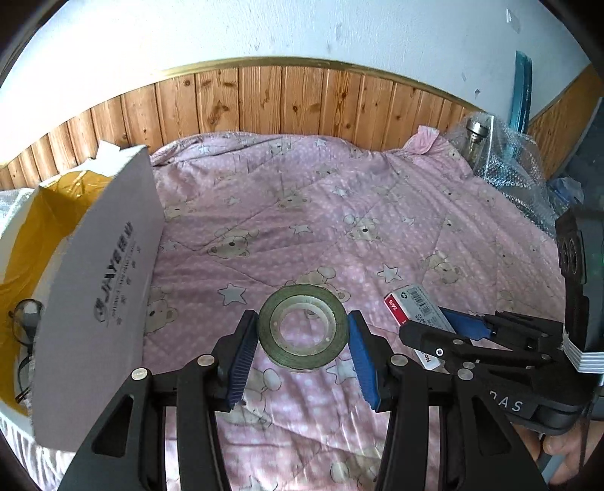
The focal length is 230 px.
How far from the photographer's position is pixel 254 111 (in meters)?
0.430

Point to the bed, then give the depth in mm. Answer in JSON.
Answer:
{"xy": [339, 211], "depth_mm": 338}

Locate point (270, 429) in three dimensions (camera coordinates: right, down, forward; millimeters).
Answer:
(-24, 134, 141)

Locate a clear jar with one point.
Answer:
(477,139)

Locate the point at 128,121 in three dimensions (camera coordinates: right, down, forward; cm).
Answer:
(-39.2, -30.4, 34.7)

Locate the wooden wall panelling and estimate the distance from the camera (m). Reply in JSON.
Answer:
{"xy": [264, 101], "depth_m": 0.419}

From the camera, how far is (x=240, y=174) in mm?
405

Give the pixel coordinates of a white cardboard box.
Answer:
[101, 286]

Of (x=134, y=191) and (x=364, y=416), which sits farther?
(x=134, y=191)

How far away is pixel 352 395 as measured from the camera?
16.5cm

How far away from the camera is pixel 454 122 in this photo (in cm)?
51.6

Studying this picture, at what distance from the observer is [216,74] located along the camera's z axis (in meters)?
0.347

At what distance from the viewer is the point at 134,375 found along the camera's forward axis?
0.061 m

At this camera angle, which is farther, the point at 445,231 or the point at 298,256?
the point at 445,231

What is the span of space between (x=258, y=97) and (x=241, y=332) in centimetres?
49.2

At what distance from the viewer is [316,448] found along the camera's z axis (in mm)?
131

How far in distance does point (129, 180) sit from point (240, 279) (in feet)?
0.528

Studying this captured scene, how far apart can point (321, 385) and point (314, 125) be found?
1.707ft

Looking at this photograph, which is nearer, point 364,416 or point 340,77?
point 364,416

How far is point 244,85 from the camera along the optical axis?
381 millimetres

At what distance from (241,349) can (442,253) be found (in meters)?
0.313
